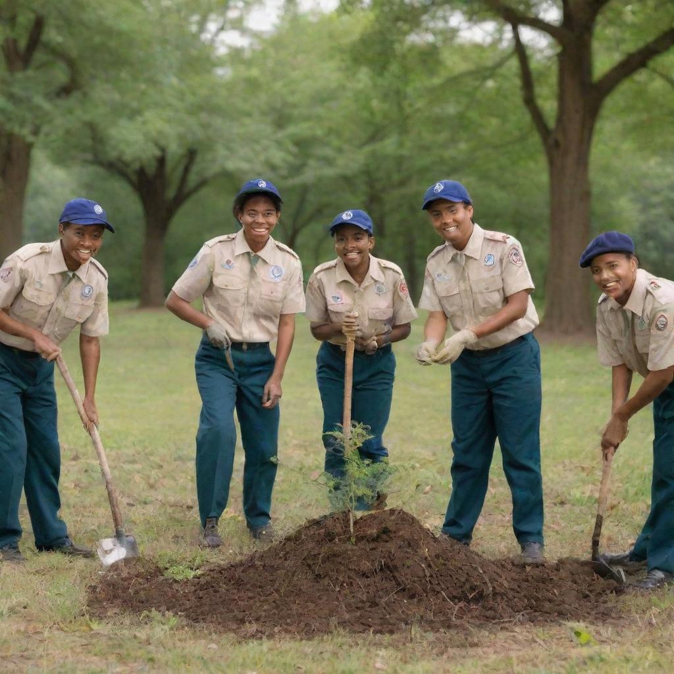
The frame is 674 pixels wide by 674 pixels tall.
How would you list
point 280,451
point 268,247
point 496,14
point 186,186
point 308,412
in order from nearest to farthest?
point 268,247, point 280,451, point 308,412, point 496,14, point 186,186

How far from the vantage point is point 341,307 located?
612cm

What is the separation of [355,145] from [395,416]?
2302 centimetres

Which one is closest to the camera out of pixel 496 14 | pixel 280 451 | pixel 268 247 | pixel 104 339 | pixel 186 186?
pixel 268 247

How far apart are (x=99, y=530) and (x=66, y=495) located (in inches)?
43.8

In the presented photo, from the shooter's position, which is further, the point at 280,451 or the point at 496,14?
the point at 496,14

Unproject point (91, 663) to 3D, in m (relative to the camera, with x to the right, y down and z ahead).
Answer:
(-1.01, 1.34, 3.97)

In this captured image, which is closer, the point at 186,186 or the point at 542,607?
the point at 542,607

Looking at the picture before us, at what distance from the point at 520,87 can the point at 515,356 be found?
16.8 m

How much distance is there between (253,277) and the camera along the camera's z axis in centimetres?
603

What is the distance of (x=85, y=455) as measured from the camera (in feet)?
28.7

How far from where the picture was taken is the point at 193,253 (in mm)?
41562

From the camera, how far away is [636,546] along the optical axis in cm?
545

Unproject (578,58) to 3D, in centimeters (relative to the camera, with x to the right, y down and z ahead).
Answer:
(435, -501, 1742)

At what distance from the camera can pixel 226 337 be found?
19.3 feet

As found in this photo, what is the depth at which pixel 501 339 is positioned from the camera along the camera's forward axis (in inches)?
216

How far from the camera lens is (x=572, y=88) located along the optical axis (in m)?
17.5

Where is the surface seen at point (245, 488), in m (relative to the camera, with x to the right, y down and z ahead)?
(-0.59, 0.98, 6.25)

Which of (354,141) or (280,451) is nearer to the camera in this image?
(280,451)

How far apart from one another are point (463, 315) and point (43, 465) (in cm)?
265

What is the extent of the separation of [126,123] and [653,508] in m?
14.8

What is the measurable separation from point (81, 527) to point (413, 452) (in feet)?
11.9

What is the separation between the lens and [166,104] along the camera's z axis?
2019 cm
